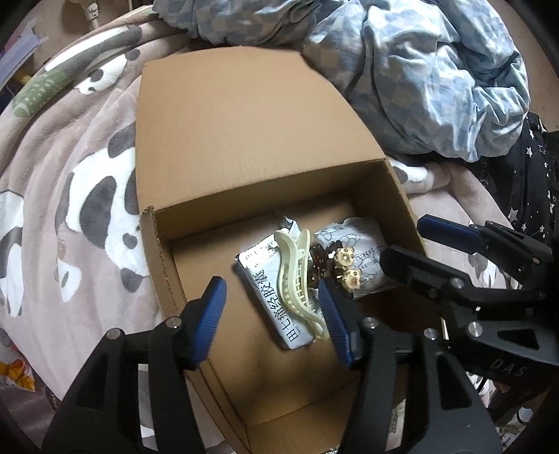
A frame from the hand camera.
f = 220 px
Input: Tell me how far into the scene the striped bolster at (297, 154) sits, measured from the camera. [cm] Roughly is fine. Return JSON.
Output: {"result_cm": null}
